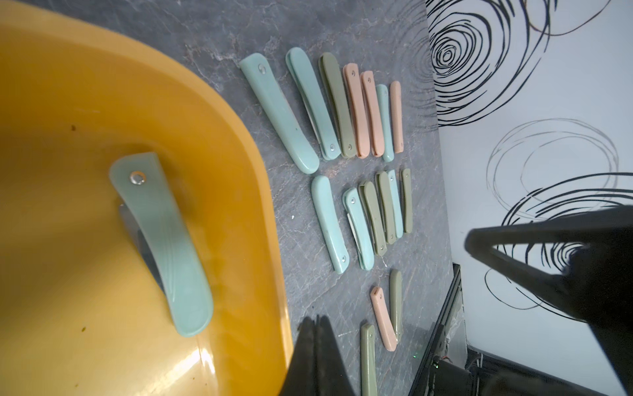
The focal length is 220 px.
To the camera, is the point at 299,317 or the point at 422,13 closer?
the point at 299,317

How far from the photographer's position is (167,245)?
0.116 m

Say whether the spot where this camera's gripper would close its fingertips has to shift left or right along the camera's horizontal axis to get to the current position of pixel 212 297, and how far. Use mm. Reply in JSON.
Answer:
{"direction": "left", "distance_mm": 62}

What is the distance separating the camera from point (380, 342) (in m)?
0.305

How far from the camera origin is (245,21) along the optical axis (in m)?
0.159

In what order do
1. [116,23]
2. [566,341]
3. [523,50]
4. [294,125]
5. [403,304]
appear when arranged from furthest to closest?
[566,341] → [523,50] → [403,304] → [294,125] → [116,23]

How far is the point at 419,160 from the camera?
0.414 m

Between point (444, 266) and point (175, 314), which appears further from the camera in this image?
point (444, 266)

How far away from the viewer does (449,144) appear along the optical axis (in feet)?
1.780

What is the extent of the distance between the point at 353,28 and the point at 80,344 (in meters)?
0.335

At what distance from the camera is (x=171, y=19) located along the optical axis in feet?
0.415

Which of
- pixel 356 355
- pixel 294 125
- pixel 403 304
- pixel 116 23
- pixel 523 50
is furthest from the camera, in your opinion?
pixel 523 50

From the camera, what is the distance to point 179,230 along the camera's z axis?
0.120m

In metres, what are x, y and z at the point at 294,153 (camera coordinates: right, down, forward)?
(-0.016, -0.036, 0.181)

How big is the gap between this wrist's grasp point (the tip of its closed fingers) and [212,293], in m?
0.078

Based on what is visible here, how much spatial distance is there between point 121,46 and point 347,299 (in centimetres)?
25.6

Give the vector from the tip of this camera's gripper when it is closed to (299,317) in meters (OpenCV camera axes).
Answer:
(-0.013, 0.046, 0.100)

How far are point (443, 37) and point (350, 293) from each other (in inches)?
21.66

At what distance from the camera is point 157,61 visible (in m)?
0.068

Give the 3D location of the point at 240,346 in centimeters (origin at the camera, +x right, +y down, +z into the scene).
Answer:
(-4.5, 8.4, 13.7)

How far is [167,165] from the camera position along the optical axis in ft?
0.391

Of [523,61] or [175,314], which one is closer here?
[175,314]

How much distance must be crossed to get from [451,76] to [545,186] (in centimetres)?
29.7

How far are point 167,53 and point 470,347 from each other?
0.956m

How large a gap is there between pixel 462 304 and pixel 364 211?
59.2 cm

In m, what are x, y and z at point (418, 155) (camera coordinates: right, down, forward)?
(0.196, -0.079, 0.414)

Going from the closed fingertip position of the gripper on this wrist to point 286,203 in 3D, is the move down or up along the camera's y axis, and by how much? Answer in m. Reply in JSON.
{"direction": "up", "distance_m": 0.048}
